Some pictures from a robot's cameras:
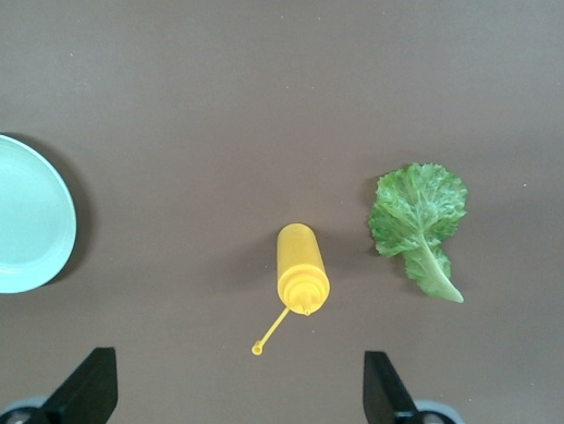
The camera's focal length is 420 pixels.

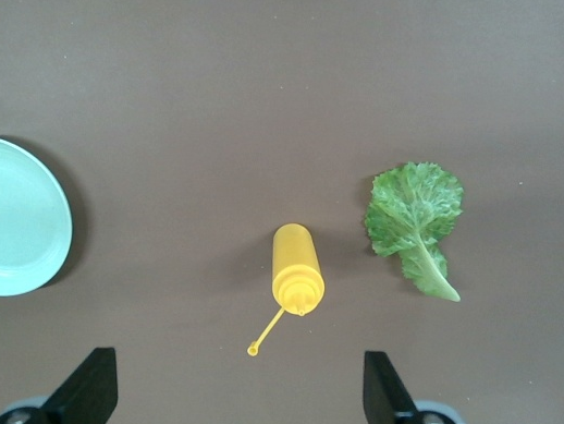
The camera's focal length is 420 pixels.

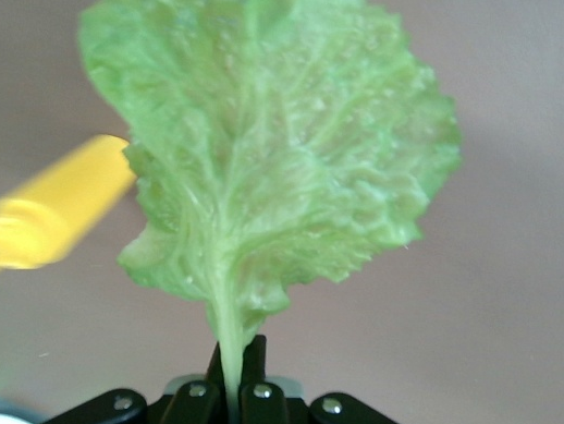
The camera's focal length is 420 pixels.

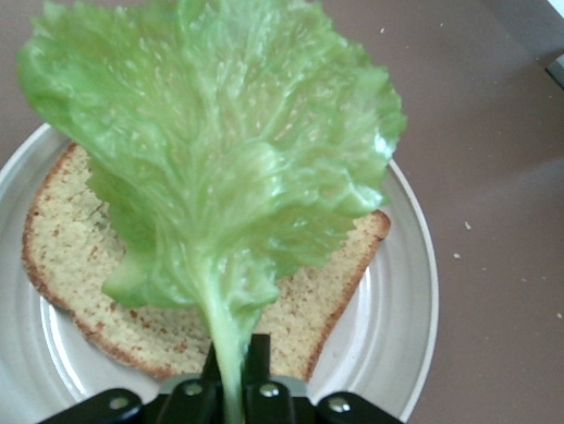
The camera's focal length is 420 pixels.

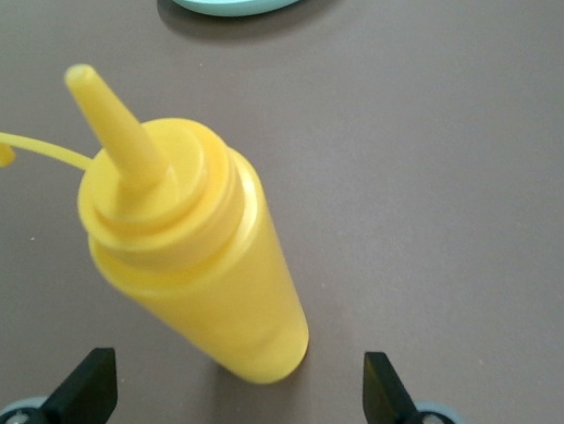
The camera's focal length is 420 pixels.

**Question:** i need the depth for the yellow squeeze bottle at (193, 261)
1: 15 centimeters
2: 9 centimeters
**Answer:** 2

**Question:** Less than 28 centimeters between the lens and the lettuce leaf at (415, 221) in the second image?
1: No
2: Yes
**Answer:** 1

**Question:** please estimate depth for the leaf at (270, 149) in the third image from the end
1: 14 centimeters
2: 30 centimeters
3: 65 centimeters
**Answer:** 1

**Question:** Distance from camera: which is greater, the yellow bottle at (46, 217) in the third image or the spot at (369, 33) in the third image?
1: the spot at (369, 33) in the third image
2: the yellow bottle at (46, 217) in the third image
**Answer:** 2

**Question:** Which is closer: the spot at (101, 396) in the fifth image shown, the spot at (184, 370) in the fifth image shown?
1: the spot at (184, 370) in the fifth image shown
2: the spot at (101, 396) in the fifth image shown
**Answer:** 2

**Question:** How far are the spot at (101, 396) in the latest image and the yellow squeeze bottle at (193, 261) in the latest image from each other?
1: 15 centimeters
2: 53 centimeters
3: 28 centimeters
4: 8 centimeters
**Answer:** 4

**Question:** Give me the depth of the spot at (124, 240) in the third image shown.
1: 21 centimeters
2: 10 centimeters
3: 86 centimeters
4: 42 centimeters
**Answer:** 4

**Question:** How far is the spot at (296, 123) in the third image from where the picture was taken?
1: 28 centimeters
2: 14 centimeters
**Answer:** 2

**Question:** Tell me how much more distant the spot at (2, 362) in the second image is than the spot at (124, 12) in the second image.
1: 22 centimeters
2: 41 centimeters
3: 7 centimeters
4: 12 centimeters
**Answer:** 4

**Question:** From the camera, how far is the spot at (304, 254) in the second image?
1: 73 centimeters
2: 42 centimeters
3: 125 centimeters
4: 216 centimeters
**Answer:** 2

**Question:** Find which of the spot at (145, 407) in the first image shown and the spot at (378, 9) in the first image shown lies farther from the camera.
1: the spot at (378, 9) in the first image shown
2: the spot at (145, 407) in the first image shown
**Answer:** 2

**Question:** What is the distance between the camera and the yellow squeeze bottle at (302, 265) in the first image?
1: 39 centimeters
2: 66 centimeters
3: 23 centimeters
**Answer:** 1

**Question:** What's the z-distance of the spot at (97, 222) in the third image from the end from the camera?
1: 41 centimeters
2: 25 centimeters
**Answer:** 1

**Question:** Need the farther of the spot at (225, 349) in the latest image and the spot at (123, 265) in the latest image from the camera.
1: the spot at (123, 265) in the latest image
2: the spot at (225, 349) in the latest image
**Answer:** 2

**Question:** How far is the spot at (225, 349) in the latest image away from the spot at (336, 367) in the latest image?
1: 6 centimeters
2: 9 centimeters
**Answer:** 2

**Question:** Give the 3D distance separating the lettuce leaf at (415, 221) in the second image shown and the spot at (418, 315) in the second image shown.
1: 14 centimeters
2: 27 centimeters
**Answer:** 1

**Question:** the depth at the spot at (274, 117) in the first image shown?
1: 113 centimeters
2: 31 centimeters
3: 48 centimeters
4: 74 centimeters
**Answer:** 3

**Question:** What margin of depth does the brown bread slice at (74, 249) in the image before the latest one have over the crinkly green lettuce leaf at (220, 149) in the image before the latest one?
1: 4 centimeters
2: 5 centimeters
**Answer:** 2

